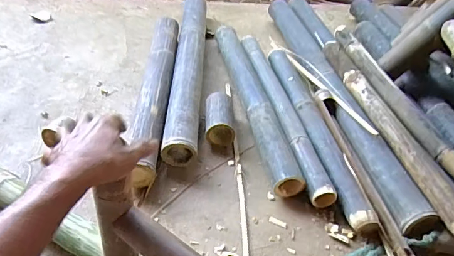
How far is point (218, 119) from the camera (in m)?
1.003
